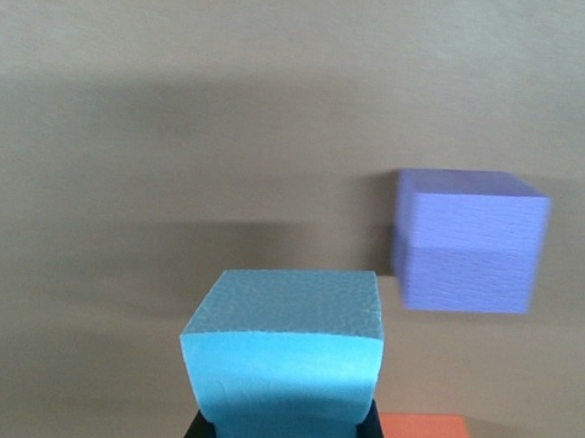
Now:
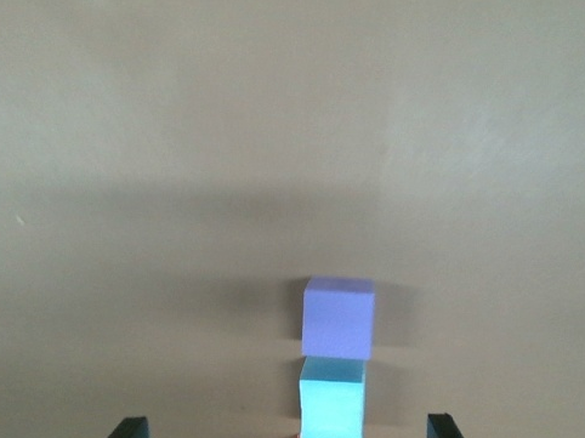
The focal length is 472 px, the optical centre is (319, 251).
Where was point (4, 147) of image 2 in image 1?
out of view
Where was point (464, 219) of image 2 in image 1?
out of view
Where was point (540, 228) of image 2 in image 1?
out of view
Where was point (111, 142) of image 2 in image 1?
out of view
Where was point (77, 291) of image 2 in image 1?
out of view
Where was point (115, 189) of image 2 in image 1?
[34, 37]
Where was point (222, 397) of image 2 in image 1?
hidden
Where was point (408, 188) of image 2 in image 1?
[584, 5]
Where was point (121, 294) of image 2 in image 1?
[75, 226]
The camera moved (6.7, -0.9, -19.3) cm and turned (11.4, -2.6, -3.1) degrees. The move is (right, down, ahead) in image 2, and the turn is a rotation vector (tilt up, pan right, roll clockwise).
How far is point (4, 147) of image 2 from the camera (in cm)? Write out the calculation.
In image 1: out of view, so can't triangulate
Depth ~ 48.0 cm
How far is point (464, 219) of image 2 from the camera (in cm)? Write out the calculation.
In image 1: out of view, so can't triangulate
Depth ~ 44.1 cm
